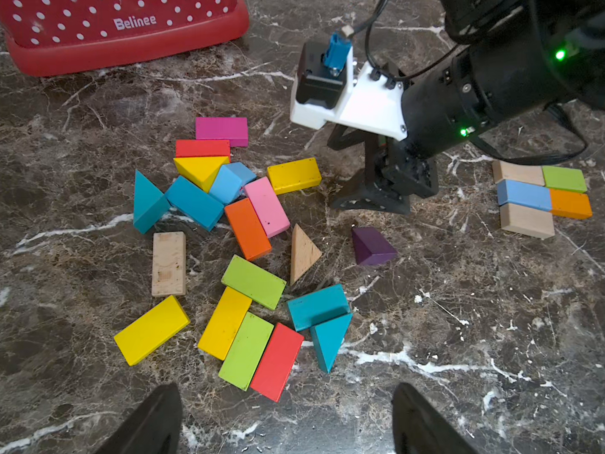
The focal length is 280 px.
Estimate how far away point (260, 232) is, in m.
0.303
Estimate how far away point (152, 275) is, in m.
0.291
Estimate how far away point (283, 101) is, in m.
0.373
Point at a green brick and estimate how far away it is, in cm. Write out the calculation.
Location: (245, 351)
Edges: (231, 345), (261, 357)
Apparent size = sqrt((261 - 231)**2 + (357 - 345)**2) = 32 px
Physical size ~ 3.0 cm
Depth = focal length * physical size / apparent size = 280 * 3.0 / 32 = 26.2 cm
